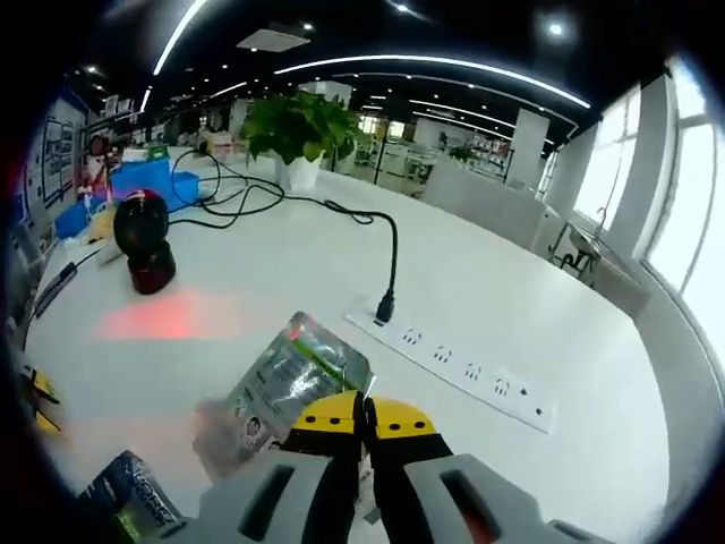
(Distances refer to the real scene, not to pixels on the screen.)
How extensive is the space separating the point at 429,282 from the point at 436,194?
0.574 m

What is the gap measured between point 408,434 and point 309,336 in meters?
0.101

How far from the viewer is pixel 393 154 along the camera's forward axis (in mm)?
3837

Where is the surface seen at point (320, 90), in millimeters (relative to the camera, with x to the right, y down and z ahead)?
(-1198, -4128, 3918)

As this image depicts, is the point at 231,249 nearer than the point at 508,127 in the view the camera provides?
Yes

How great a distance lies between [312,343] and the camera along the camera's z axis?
0.150 m

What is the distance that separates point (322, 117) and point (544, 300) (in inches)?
26.23

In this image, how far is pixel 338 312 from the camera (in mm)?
289

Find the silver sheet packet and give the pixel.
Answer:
(286, 383)

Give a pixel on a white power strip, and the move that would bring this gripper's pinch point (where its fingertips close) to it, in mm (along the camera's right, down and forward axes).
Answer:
(459, 363), offset (86, 41, 126)

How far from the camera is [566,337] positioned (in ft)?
1.060

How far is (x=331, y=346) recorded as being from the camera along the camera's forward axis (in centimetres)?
15.2

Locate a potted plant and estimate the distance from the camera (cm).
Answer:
(300,134), 50.6 cm

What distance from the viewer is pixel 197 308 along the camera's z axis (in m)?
0.236

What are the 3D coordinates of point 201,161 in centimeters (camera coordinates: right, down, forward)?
(-102.7, -69.7, 100.9)

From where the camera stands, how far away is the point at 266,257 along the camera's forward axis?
0.352m

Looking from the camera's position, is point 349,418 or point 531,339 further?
point 531,339

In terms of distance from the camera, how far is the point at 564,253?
6.049ft

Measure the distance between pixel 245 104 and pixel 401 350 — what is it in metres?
7.330

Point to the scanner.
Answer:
(141, 241)
